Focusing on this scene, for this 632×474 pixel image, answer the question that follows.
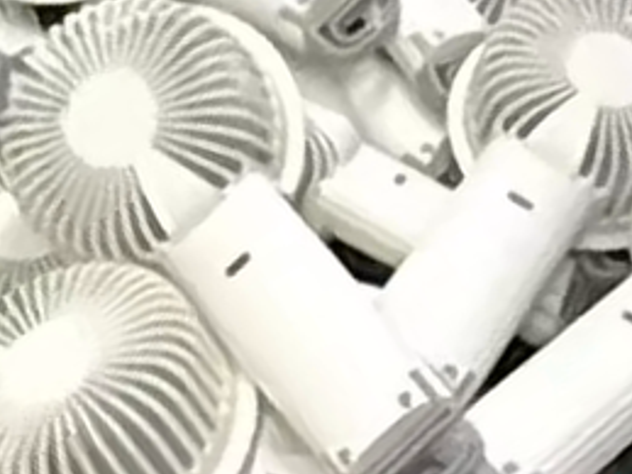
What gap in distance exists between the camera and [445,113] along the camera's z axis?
0.563 m

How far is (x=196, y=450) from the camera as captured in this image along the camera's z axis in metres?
0.450

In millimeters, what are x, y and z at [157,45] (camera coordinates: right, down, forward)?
(-47, -56, 486)

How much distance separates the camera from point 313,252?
0.472 meters

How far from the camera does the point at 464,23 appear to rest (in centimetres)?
58.5

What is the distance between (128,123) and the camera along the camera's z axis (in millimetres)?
478

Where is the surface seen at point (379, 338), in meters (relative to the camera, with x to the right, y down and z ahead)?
(0.018, 0.029, 0.468)

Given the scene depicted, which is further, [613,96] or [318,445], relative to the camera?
[613,96]

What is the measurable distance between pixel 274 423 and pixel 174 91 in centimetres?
10.0

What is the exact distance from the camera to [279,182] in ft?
1.608

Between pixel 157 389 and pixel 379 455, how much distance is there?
63 mm

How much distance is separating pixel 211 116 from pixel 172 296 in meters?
0.055

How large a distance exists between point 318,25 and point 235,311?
12.4 centimetres

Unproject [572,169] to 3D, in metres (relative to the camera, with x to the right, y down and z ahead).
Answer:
(0.080, -0.021, 0.509)

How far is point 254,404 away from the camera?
0.469 meters

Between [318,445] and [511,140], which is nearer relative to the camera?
[318,445]

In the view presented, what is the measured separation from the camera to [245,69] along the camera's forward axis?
1.629ft

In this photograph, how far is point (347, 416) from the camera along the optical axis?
453 mm

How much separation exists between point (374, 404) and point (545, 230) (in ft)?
0.296

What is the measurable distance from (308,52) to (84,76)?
9.5cm

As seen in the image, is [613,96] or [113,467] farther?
[613,96]
